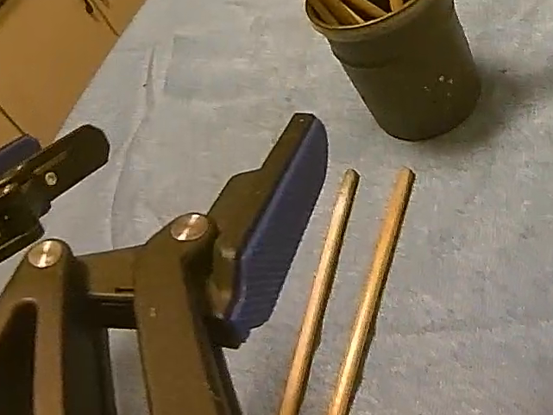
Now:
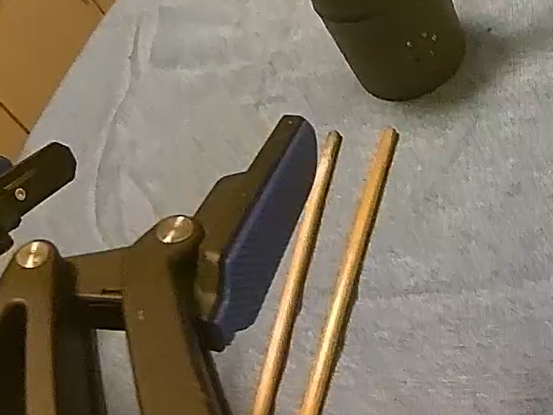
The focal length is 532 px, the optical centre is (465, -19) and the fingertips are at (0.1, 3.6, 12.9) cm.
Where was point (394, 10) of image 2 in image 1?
[412, 55]
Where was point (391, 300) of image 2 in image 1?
[407, 337]
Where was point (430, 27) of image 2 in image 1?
[447, 71]
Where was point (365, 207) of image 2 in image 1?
[382, 246]
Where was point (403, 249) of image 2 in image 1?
[420, 288]
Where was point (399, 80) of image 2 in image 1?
[415, 121]
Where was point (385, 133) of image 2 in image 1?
[401, 173]
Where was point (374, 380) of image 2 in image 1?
[391, 413]
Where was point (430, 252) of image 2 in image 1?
[446, 291]
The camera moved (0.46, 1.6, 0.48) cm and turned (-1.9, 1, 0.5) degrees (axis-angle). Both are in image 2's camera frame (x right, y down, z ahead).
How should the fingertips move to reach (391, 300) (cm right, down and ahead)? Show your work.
Match in image 1: (407, 337)
Lens distortion: too large to triangulate
Depth by eye ≈ 21.3 cm
Right of the camera ≈ -3.4 cm
Down from the camera ≈ 14.8 cm
Offset = (right, down, depth) - fingertips = (-3.4, 14.8, 21.3) - (0.1, 3.6, 12.9) = (-3.5, 11.2, 8.4) cm
If I closed now, would that point be between the fingertips? no
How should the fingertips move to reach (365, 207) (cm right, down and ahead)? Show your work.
Match in image 1: (382, 246)
Lens distortion: too large to triangulate
Depth by eye ≈ 25.4 cm
Right of the camera ≈ -5.2 cm
Down from the camera ≈ 11.7 cm
Offset = (right, down, depth) - fingertips = (-5.2, 11.7, 25.4) - (0.1, 3.6, 12.9) = (-5.3, 8.1, 12.5) cm
If I closed now, would that point be between the fingertips? no
